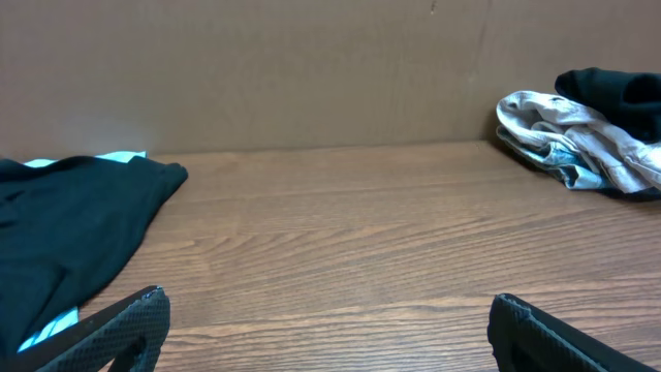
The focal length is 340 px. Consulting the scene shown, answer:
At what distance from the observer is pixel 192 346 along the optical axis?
267 millimetres

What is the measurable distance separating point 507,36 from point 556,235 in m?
0.358

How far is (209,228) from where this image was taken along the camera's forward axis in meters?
0.405

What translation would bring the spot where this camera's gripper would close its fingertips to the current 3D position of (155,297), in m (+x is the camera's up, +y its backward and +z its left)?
(0.005, 0.007, 0.045)

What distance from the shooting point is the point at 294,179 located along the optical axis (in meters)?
0.518

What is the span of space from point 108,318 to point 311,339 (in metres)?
0.229

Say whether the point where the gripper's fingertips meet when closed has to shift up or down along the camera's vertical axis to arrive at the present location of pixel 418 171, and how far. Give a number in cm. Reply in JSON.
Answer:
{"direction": "up", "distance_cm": 6.0}

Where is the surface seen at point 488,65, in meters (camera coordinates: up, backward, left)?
(0.216, -0.592, -0.278)

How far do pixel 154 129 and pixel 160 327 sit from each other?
548 millimetres

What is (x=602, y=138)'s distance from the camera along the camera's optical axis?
47.6 cm

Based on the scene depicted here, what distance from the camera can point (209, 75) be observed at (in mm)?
525

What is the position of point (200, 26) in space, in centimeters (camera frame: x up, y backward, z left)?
(23.4, -48.4, 19.0)

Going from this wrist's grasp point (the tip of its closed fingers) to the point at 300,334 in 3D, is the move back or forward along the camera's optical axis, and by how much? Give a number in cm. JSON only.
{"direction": "forward", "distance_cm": 18.5}

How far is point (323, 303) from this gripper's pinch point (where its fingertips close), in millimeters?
226

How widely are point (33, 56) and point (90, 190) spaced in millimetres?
219

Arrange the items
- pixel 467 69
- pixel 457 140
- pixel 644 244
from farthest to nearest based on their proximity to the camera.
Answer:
pixel 457 140 > pixel 467 69 > pixel 644 244

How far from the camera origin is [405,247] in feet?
1.250

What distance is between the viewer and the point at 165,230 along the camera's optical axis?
0.399m

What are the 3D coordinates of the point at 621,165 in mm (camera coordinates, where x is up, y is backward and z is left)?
(29, -460, -402)

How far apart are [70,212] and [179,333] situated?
0.238 meters

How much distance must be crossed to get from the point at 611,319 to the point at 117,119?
68.5 cm

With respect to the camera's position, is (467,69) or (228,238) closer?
(228,238)

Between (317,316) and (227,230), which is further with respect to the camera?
(227,230)

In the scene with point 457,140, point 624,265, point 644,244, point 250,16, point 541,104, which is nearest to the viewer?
point 624,265

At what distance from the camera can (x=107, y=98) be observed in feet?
1.706

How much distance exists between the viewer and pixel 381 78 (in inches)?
22.46
